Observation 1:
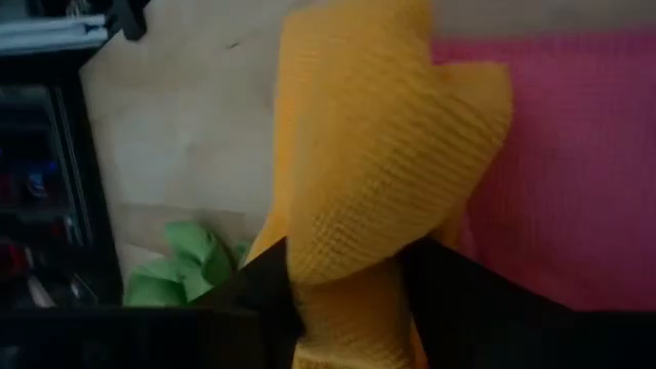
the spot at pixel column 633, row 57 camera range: 79 millimetres
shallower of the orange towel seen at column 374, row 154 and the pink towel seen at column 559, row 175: the orange towel
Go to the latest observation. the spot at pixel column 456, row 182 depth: 76 millimetres
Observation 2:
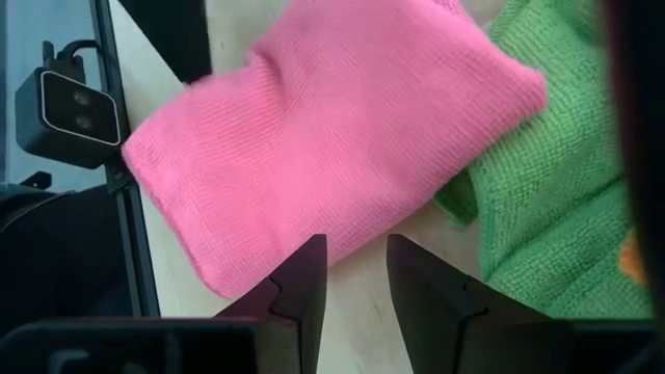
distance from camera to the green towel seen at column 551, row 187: 106 millimetres
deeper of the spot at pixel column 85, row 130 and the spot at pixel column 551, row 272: the spot at pixel column 85, row 130
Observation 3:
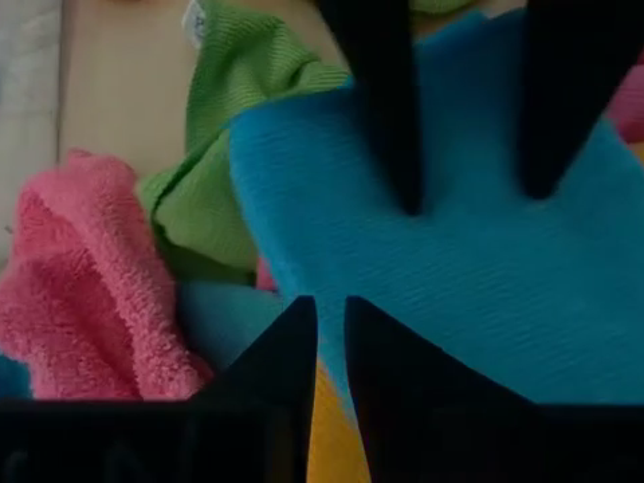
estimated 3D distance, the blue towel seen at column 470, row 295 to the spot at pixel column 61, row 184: 155 millimetres
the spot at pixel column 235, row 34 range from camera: 183 millimetres
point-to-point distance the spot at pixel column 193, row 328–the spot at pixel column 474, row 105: 114 millimetres
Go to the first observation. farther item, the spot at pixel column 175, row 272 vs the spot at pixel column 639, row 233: the spot at pixel column 175, row 272
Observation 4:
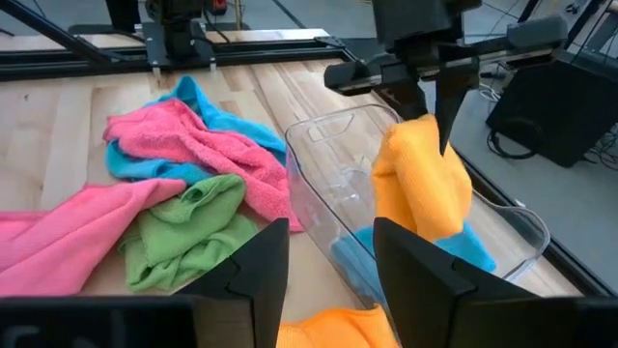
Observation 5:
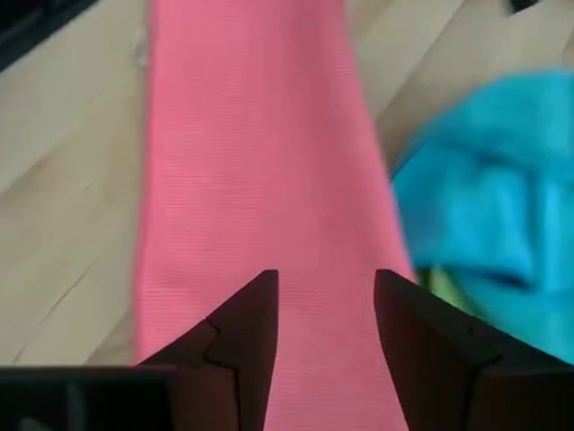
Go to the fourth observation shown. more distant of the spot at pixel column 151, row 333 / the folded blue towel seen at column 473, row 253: the folded blue towel seen at column 473, row 253
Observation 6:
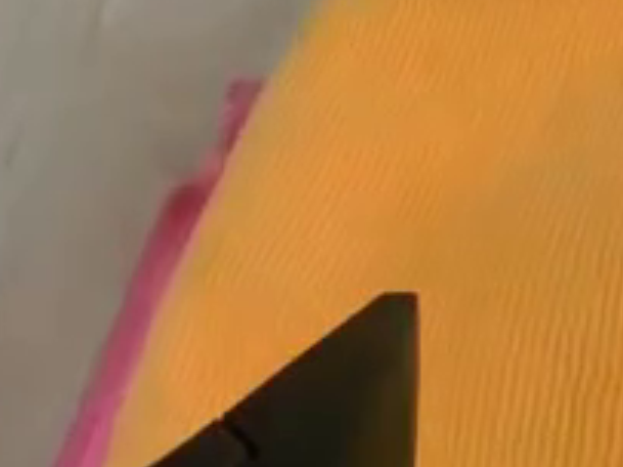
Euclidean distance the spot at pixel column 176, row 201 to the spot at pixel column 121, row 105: 43 millimetres
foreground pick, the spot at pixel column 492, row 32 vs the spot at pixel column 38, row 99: the spot at pixel column 492, row 32
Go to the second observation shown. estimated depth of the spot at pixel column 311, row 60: 137 millimetres
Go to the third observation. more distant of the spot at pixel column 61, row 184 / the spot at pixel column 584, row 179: the spot at pixel column 61, row 184
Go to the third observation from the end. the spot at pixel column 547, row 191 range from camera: 1867 millimetres
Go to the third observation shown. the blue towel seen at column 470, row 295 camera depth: 112 millimetres
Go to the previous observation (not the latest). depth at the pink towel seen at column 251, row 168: 225 millimetres
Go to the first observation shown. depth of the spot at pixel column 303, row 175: 76 millimetres
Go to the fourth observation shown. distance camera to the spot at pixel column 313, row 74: 689 millimetres
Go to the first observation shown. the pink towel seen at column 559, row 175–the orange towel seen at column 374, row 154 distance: 59 millimetres
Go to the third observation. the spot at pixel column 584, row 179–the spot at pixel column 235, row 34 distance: 143 millimetres
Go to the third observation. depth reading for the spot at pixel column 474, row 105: 123 millimetres
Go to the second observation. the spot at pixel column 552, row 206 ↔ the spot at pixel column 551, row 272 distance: 22 millimetres
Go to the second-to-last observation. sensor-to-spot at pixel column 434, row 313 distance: 77 millimetres
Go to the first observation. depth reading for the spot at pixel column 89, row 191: 375 millimetres
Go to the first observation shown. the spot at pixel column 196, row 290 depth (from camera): 198 millimetres
